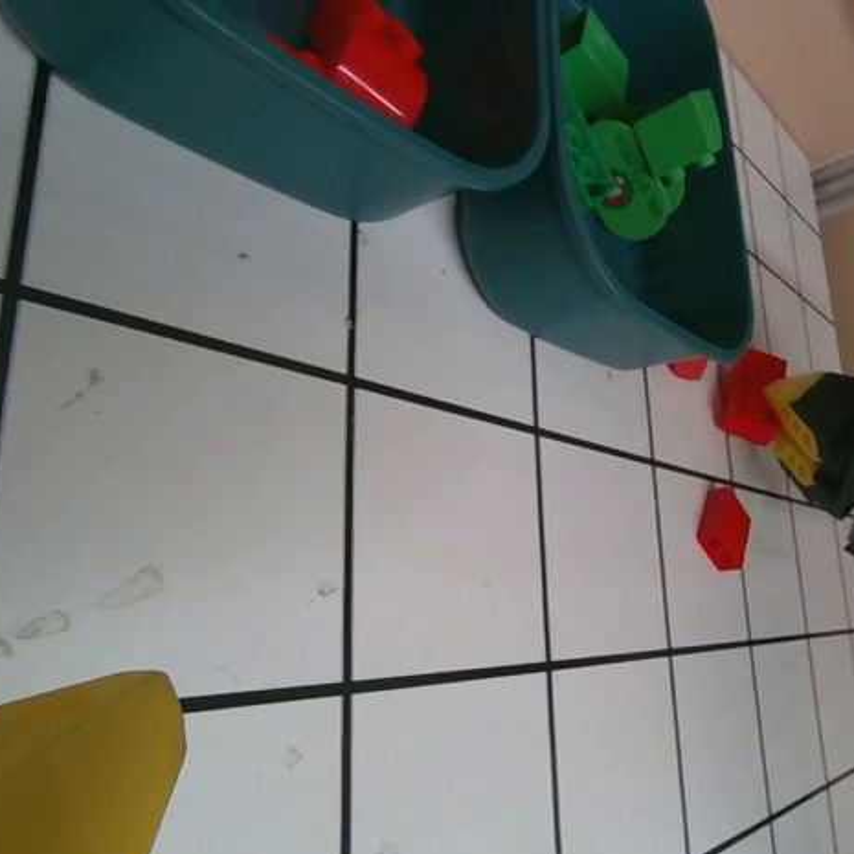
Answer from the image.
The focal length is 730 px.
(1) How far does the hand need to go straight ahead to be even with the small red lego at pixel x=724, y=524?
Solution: The small red lego at pixel x=724, y=524: 28.6 centimetres.
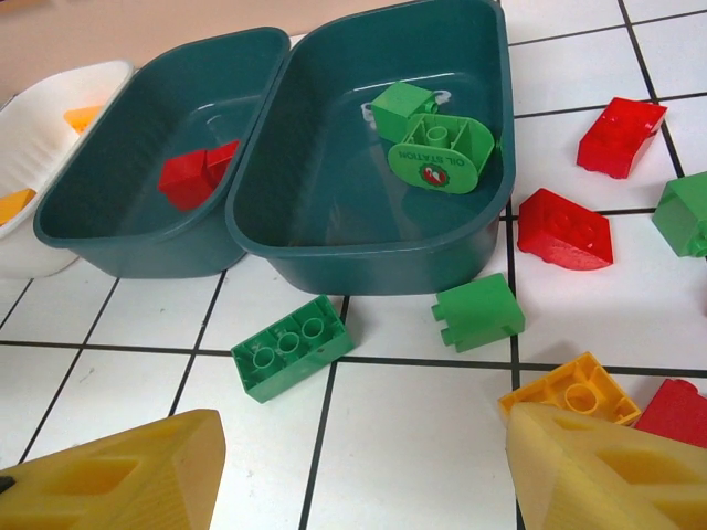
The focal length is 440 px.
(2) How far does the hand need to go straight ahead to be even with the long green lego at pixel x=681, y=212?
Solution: The long green lego at pixel x=681, y=212: 14.5 centimetres.
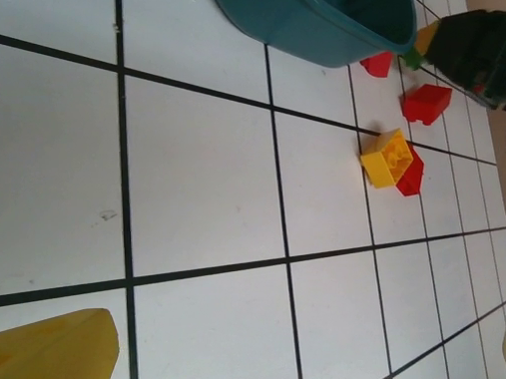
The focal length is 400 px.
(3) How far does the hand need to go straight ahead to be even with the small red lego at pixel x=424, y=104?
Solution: The small red lego at pixel x=424, y=104: 32.2 centimetres.
